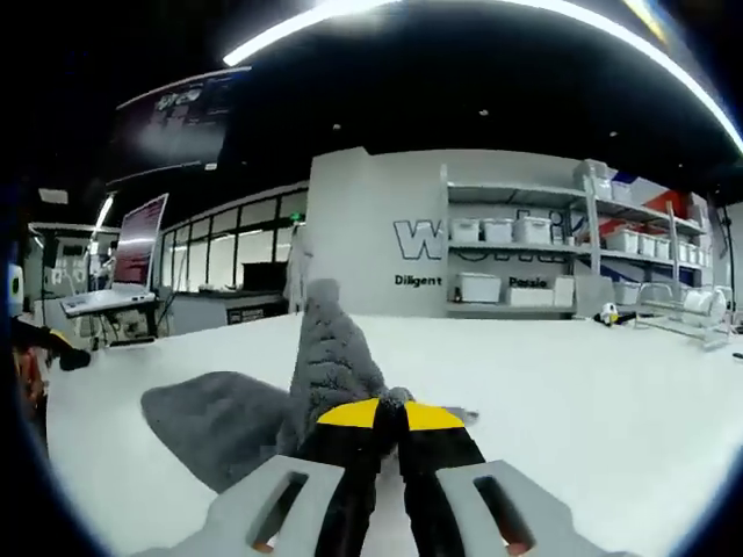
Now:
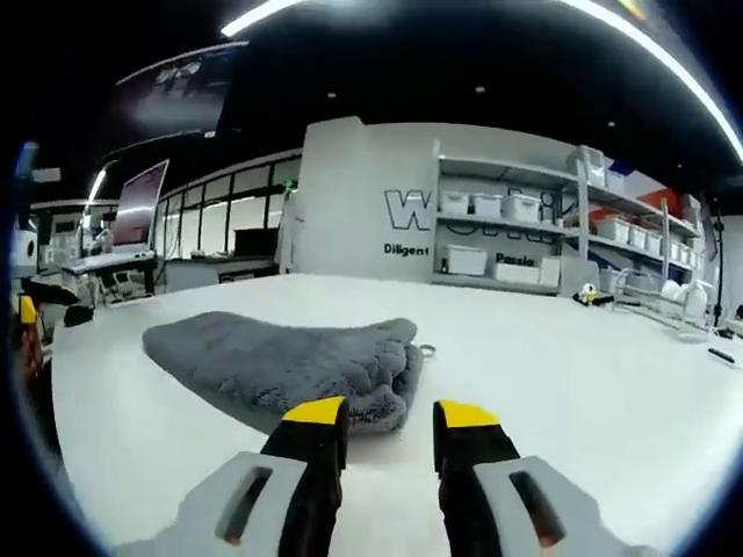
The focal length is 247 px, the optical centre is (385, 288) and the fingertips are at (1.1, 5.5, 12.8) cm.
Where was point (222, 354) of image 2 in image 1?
[228, 432]
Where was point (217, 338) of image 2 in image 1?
[222, 409]
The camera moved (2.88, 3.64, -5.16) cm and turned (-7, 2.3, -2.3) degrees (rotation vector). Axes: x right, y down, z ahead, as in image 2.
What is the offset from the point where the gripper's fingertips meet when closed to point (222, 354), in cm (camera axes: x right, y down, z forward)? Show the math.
Match in image 1: (228, 432)
Lens distortion: too large to triangulate
Depth by eye ≈ 20.6 cm
Right of the camera ≈ -16.7 cm
Down from the camera ≈ 6.8 cm
Offset = (right, down, depth) − fingertips = (-16.7, 6.8, 20.6) − (1.1, 5.5, 12.8) = (-17.8, 1.3, 7.8) cm
Between the fingers? no
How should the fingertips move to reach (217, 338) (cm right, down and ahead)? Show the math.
Match in image 1: (222, 409)
Lens distortion: too large to triangulate
Depth by eye ≈ 24.5 cm
Right of the camera ≈ -20.4 cm
Down from the camera ≈ 6.0 cm
Offset = (right, down, depth) − fingertips = (-20.4, 6.0, 24.5) − (1.1, 5.5, 12.8) = (-21.5, 0.5, 11.7) cm
Between the fingers? no
